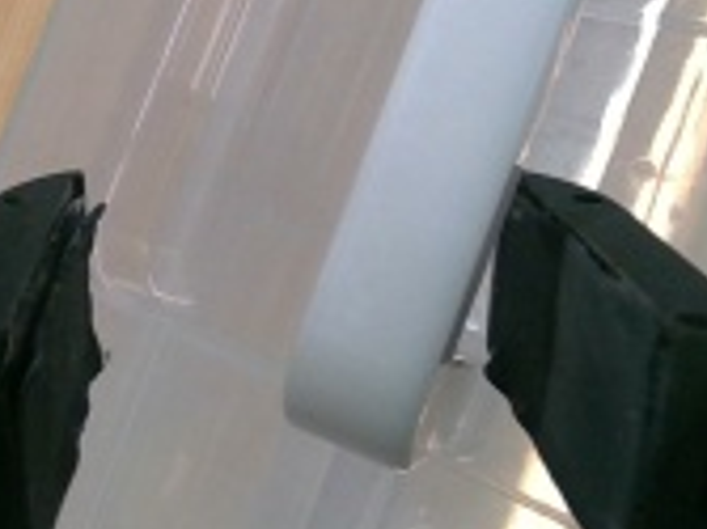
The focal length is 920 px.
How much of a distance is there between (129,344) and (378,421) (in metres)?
0.290

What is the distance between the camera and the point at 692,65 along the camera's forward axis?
29.4 centimetres

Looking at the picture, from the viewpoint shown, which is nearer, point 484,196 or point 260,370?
point 484,196

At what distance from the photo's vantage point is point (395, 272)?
0.081m

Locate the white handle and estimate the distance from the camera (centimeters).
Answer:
(455, 86), 8.1 centimeters

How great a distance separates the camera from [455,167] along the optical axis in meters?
0.081

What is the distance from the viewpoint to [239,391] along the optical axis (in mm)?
336

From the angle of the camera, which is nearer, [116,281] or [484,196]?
[484,196]

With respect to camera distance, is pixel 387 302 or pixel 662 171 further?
pixel 662 171

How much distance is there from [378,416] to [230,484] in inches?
10.26

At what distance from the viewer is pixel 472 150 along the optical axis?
8.1cm

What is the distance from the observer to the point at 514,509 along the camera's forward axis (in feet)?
0.961

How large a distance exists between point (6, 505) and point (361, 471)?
242 mm

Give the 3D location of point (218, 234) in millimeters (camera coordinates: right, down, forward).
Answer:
(-53, -11, 350)

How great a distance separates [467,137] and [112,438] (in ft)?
0.992

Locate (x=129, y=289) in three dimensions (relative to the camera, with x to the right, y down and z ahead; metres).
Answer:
(-0.090, 0.010, 0.361)

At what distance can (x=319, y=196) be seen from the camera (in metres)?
0.336

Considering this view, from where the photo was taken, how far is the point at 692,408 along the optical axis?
0.077 metres
